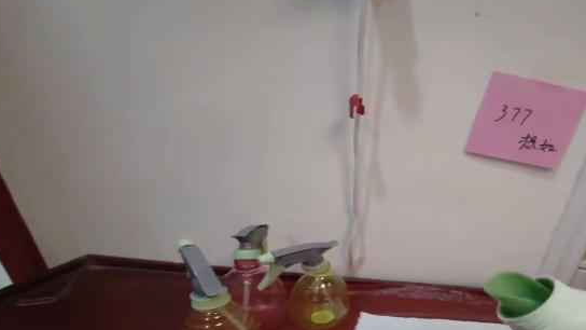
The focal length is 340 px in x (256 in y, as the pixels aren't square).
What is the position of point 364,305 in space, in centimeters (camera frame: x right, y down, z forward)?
(9.3, 28.1, 48.8)

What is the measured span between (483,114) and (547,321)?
0.36 metres

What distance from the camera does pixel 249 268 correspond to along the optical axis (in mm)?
466

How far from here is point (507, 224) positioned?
452mm

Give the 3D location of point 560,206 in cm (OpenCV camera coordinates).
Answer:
(38.7, 6.8, 41.4)

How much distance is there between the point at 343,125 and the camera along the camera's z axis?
1.620ft

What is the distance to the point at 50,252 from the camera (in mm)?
758

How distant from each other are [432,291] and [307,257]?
253 millimetres

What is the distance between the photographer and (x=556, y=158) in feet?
1.31

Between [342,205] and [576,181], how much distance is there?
0.36 m

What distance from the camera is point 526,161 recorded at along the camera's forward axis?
1.358 ft

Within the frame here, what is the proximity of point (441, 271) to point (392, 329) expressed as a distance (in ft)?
0.55

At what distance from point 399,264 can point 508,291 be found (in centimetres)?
35.2

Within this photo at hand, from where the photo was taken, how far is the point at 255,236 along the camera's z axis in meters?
0.47

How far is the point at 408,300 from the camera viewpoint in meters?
0.49

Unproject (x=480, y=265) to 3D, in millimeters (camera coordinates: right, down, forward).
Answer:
(295, 215, 486)

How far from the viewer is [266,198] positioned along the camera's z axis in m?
0.57
